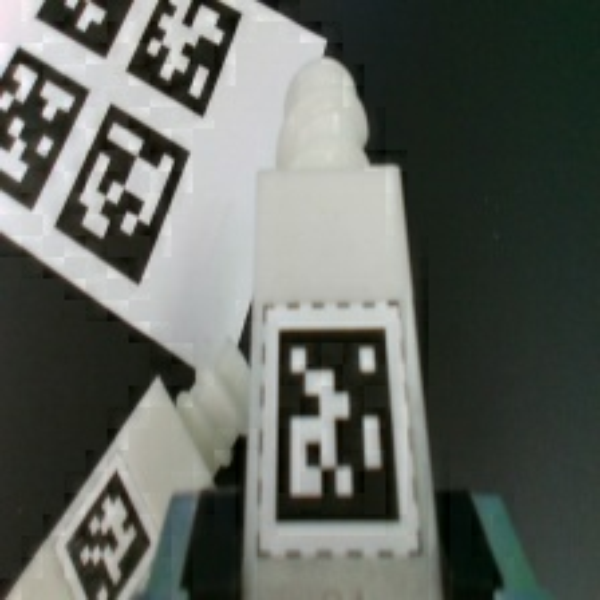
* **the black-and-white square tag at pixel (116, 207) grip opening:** 1.8 inches
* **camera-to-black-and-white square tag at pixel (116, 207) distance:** 8.2 inches
